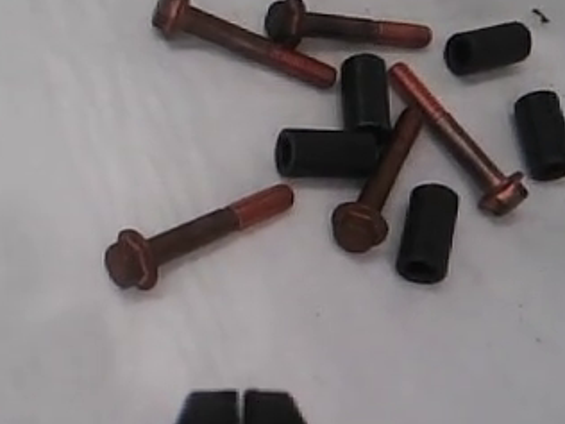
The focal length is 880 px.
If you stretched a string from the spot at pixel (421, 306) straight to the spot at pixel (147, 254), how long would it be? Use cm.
~11.4 cm

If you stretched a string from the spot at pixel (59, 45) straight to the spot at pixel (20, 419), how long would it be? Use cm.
~15.1 cm

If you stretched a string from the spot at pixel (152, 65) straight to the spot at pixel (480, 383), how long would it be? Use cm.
~17.4 cm

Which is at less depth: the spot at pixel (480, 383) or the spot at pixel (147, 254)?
the spot at pixel (147, 254)

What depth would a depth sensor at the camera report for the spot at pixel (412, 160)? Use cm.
~35.4 cm

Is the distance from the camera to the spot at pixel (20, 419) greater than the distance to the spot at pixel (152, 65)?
no

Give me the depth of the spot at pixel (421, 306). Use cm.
~33.6 cm

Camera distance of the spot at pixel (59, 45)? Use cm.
~34.1 cm

